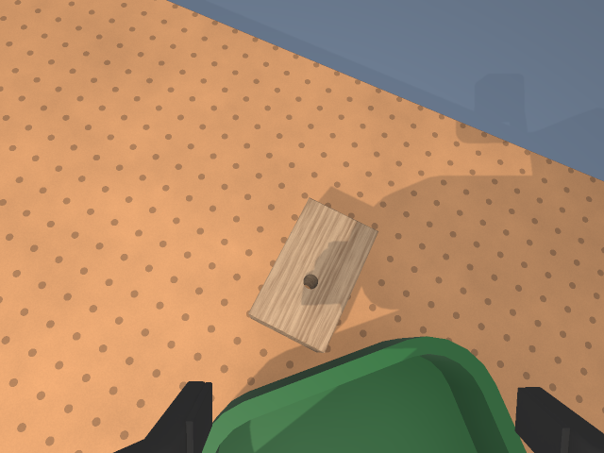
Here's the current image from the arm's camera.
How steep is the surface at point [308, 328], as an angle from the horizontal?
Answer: 0 deg
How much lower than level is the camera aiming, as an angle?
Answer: 72 deg
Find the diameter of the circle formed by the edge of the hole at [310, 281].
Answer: 0.8 centimeters
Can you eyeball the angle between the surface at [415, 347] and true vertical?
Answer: 90 deg
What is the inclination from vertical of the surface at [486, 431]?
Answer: 0 deg
